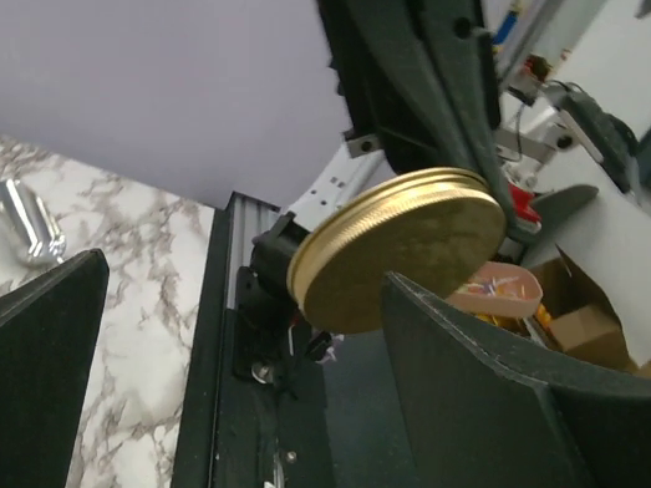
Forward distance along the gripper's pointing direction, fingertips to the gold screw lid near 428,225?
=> 2.1 centimetres
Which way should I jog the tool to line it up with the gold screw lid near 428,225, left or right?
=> right
